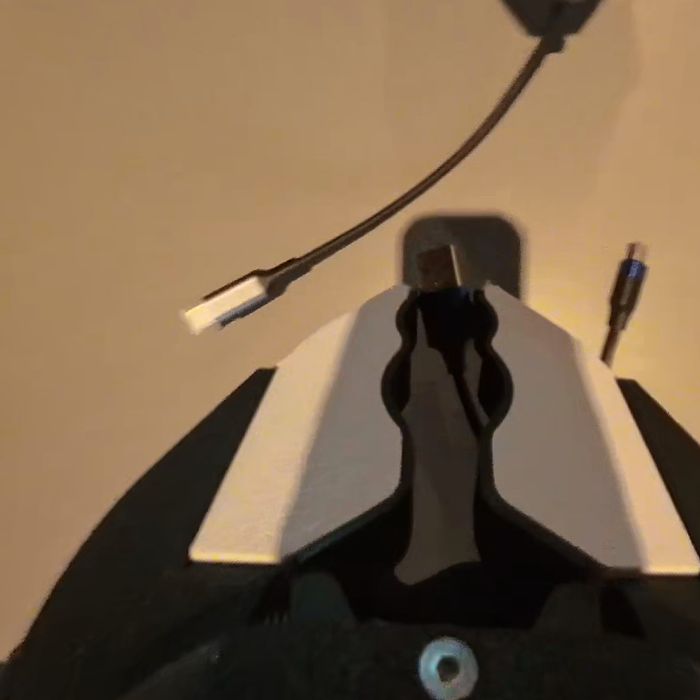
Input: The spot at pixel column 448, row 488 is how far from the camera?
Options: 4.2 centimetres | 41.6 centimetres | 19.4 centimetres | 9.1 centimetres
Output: 19.4 centimetres
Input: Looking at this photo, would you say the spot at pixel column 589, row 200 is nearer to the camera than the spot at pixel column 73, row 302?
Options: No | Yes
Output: Yes
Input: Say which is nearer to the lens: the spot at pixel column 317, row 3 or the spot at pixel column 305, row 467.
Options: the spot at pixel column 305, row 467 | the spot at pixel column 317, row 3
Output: the spot at pixel column 305, row 467
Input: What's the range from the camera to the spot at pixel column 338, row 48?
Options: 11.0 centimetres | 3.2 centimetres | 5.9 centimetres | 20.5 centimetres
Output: 20.5 centimetres
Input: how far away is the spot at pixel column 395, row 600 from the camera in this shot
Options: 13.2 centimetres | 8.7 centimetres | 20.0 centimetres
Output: 20.0 centimetres
